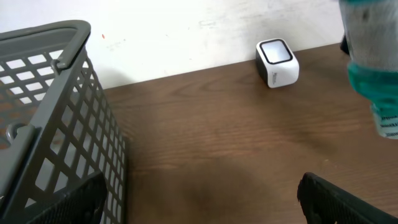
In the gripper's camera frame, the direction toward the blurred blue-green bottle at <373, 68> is up.
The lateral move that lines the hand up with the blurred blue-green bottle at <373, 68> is 14.4 cm to the right.
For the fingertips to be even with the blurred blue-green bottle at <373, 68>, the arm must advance 9.4 cm.
